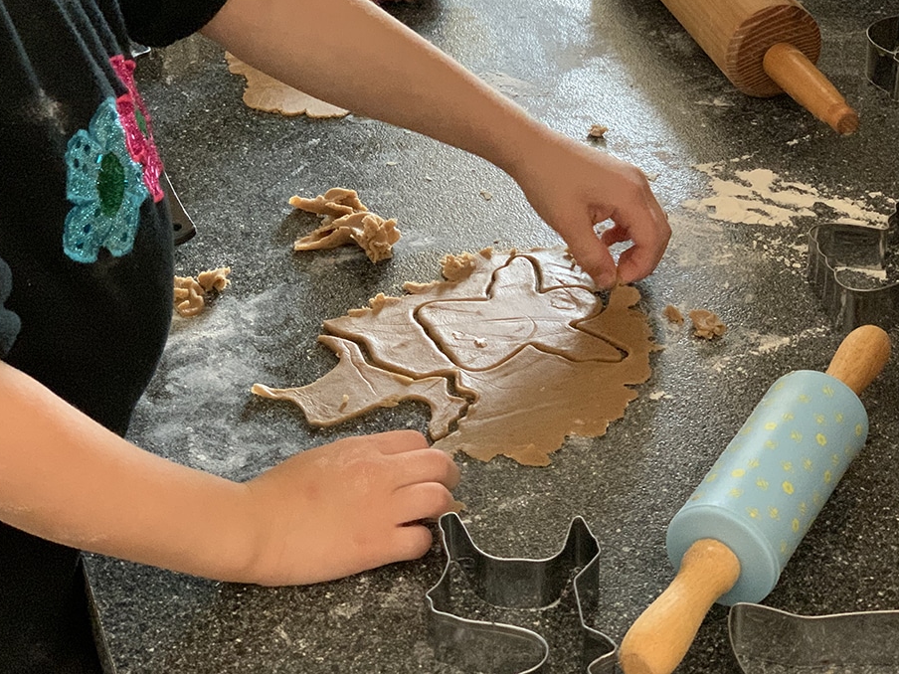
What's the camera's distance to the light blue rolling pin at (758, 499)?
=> The photo places the light blue rolling pin at (758, 499) at a depth of 799 mm.
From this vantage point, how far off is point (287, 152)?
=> The depth of point (287, 152) is 1122 mm.
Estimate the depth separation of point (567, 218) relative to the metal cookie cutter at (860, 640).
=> From the camera, point (567, 218) is more distant than the metal cookie cutter at (860, 640) by 215 mm.
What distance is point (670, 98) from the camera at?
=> Looking through the camera, point (670, 98) is about 1157 mm away.
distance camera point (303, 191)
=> From the viewpoint of this photo, point (303, 191) is 1081 mm away.
